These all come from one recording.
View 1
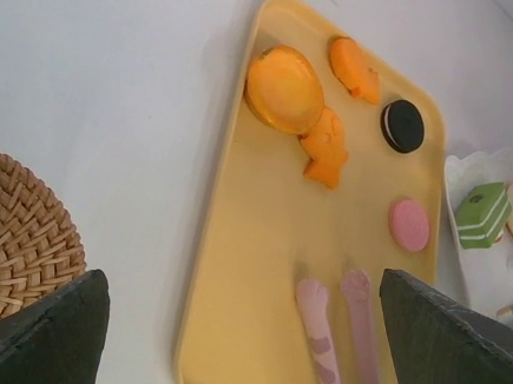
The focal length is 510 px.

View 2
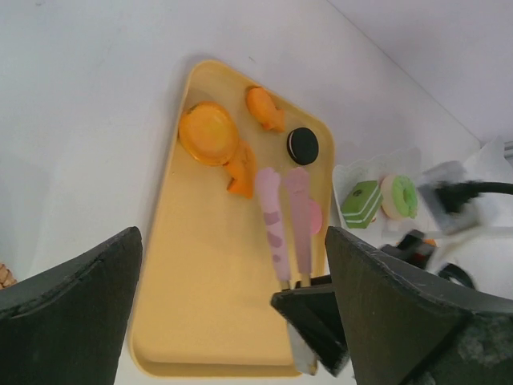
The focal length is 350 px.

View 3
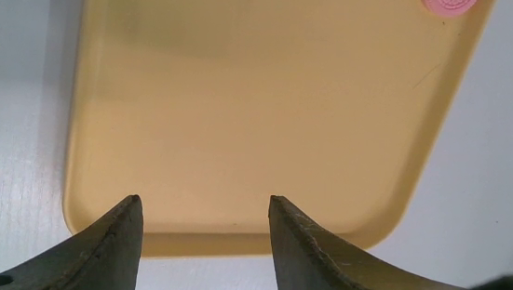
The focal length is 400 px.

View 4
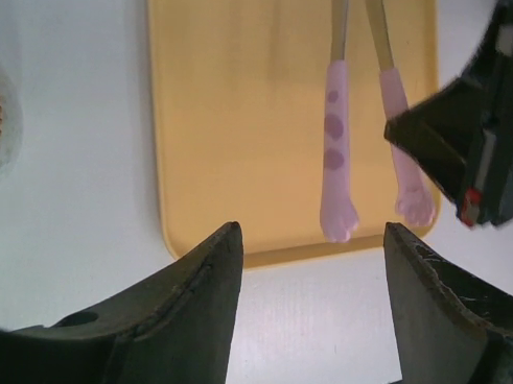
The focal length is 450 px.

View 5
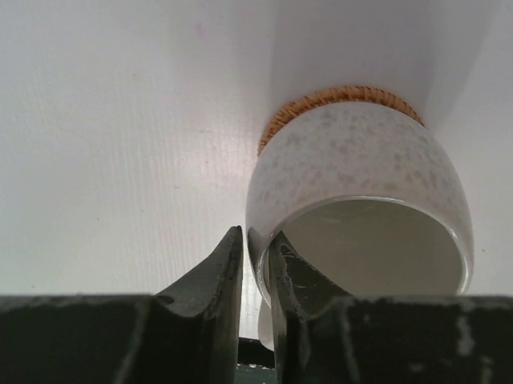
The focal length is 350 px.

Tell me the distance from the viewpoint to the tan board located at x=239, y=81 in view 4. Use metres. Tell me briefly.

0.301 meters from the camera.

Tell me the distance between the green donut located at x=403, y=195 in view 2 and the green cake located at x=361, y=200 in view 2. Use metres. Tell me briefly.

They're about 0.099 meters apart.

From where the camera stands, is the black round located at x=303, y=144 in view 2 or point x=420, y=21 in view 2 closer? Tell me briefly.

The black round located at x=303, y=144 in view 2 is nearer.

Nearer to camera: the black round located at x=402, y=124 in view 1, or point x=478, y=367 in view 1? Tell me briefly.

I'd say point x=478, y=367 in view 1.

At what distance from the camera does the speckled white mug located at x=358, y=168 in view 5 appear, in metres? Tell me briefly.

It's roughly 0.117 meters from the lens.

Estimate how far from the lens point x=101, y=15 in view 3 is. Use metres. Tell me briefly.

Looks like 0.168 meters.

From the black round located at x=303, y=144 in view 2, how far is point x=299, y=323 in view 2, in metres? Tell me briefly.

I get 0.224 meters.

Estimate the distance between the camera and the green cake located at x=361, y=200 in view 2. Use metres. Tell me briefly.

0.461 meters, roughly.

